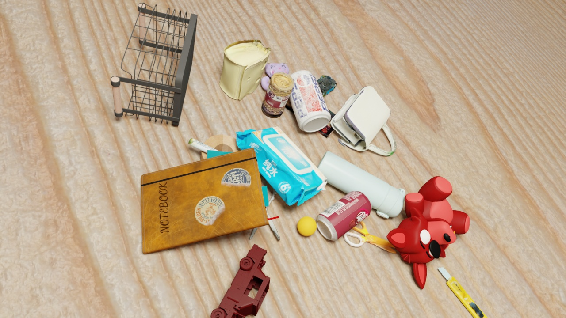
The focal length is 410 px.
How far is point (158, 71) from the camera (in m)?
0.816
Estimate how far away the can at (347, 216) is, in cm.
85.2
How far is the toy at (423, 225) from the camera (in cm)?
86.6
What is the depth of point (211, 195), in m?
0.767
